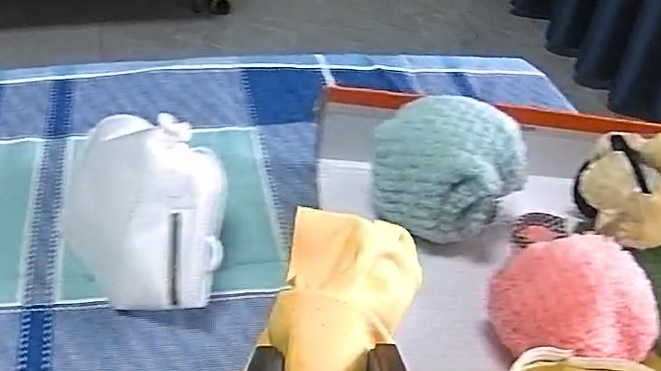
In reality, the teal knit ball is 3 inches wide.
